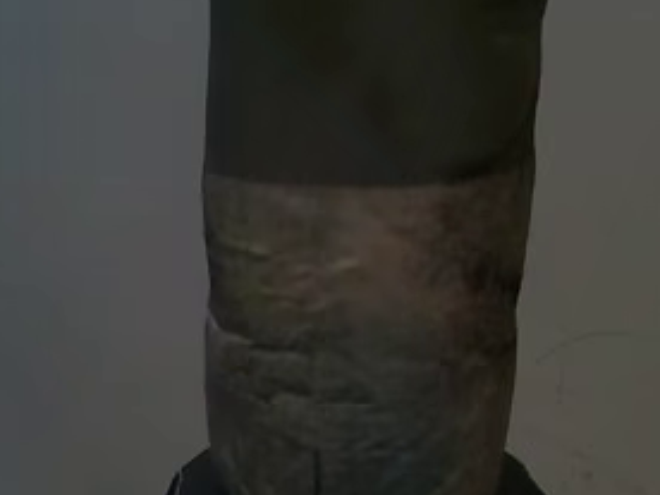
- Less than 16 cm from the camera: is that where the spot at <445, 209> is? (yes/no)
- yes
- Let me know the depth of the spot at <218, 309>. I need it in cm.
- approx. 7.2 cm
- Check whether the distance from the camera to the spot at <393, 261> exceeds 3.2 cm. (yes/no)
- yes
- Calculate the distance from the spot at <292, 149> to the spot at <300, 472>. I need it in cm.
- approx. 2.3 cm
- If you measured straight from the spot at <445, 209> to the spot at <218, 309> with a ruler, what would you get? I need it in cm.
- approx. 1.8 cm
- Guess how far the spot at <300, 472> is from the lens. I need it in cm.
- approx. 6.9 cm
- What is the distance between the camera and the spot at <419, 254>? I need it in cm.
- approx. 6.8 cm
- How far from the spot at <417, 424> is the spot at <393, 261>? I need it in cm.
- approx. 1.1 cm
